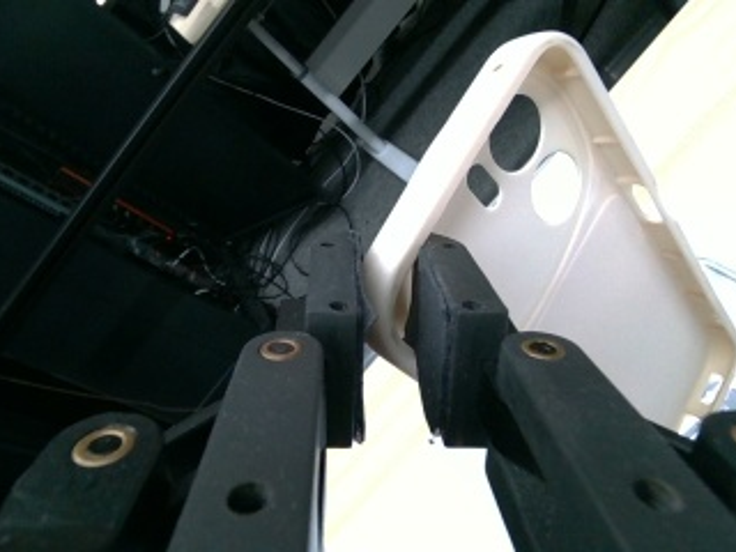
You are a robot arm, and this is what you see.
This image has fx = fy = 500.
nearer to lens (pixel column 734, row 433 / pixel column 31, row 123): Pixel column 734, row 433.
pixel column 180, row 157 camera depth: 1.5 m.
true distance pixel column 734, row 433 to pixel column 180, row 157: 1.6 m.
